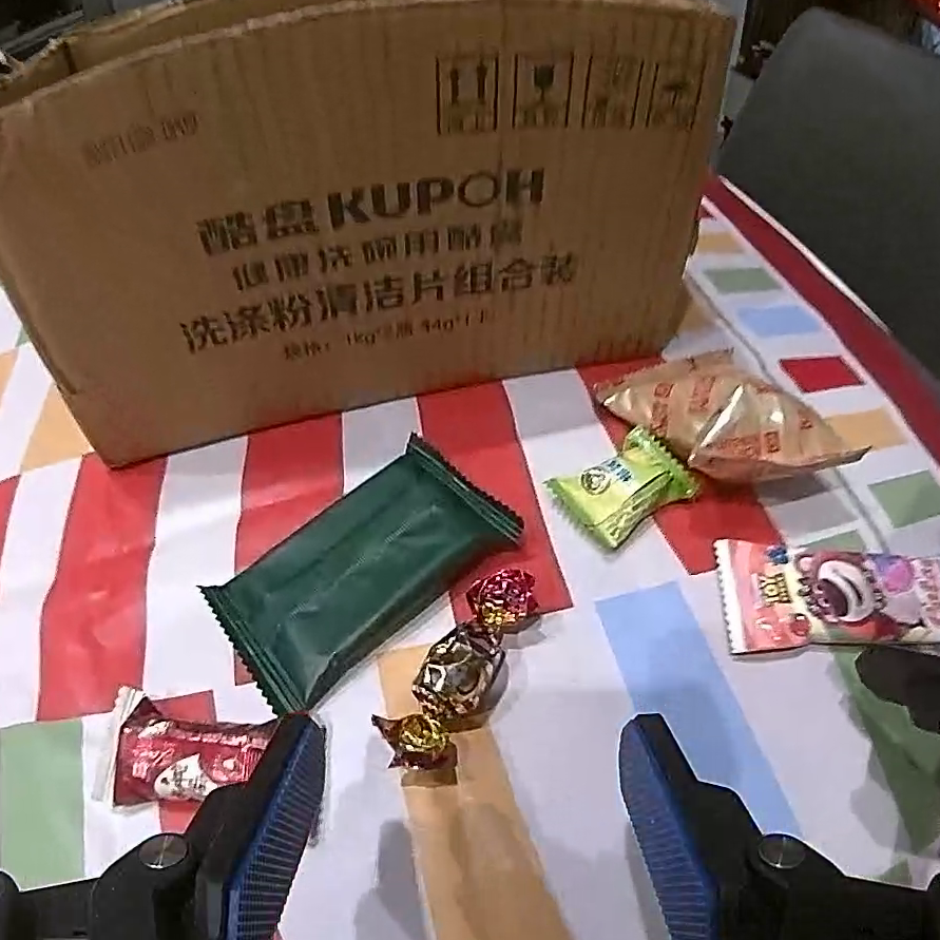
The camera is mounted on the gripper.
Is it true that the part of the brown cardboard box seen at [259, 204] is anywhere but the right half of the image? Answer: yes
In photo terms, if a rope tied to the brown cardboard box seen at [259, 204] is pulled rightwards, does the brown cardboard box seen at [259, 204] move toward the centre or away from the centre? Answer: toward the centre
